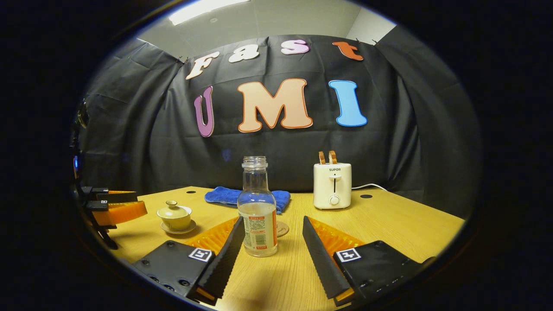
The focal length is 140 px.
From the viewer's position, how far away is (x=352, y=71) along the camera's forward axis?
1.806ft

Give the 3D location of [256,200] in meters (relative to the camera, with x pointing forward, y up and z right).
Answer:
(0.185, -0.066, -0.028)

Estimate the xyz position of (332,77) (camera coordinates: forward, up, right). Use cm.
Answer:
(58.6, 51.0, 30.4)

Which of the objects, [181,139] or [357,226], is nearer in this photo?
[357,226]

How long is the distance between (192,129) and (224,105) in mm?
301

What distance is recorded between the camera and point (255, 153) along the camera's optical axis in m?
0.708

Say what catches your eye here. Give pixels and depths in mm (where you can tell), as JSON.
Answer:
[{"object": "clear uncapped water bottle", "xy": [258, 208]}, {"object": "teacup", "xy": [175, 216], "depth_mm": 216}, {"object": "table", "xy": [402, 222]}, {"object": "white toaster", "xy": [332, 184], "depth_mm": 399}]

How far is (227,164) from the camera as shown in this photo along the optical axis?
2.457 ft

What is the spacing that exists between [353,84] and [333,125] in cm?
31.1

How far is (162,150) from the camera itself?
861mm

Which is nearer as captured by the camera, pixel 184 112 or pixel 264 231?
pixel 264 231

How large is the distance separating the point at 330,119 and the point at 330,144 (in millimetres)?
135

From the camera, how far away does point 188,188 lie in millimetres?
754

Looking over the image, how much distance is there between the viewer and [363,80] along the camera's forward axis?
0.538 m

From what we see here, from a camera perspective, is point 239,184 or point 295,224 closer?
point 295,224

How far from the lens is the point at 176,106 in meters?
0.860

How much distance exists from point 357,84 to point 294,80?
0.358 metres

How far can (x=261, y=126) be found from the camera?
0.691 metres
